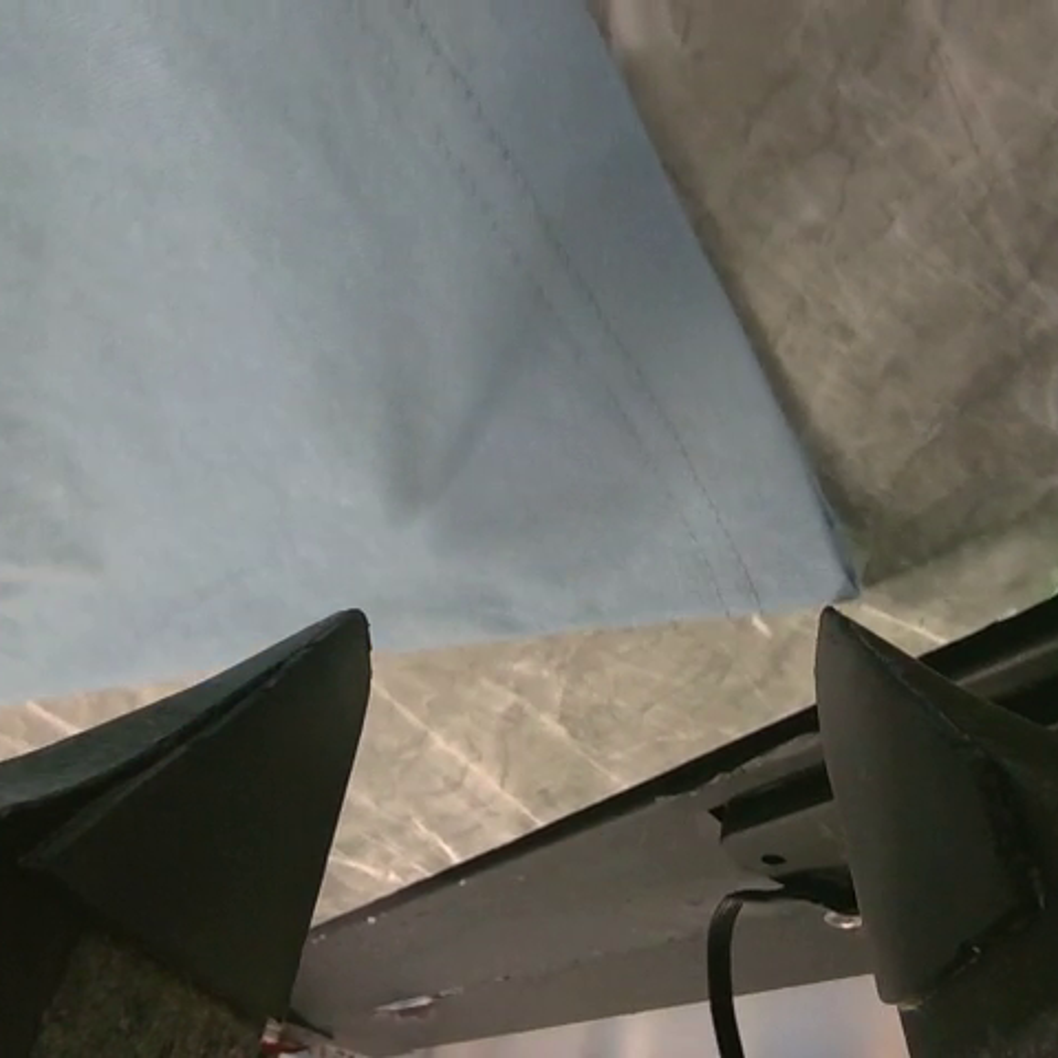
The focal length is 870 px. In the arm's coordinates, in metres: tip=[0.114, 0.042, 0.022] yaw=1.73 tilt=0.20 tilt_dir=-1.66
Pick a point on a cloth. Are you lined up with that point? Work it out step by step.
Cloth: at (305, 309)
Where the gripper would land: (608, 562)
Gap right in the image ≈ -0.046 m
Gap up in the image ≈ 0.049 m
Image right, in the arm's axes = (cos(yaw), sin(yaw)) = (cos(1.73), sin(1.73)) = (-0.159, 0.987)
Image up, in the arm's axes = (-sin(yaw), cos(yaw)) = (-0.987, -0.159)
Move = gap right · image right + gap up · image up = -0.046 · (-0.159, 0.987) + 0.049 · (-0.987, -0.159) = (-0.041, -0.053) m
New position = tip + move = (0.114, 0.042) + (-0.041, -0.053) = (0.073, -0.011) m
Length of the move = √((-0.041)² + (-0.053)²) = 0.067 m
Lined up (within 0.02 m)? 0.067 ≥ 0.02, so no
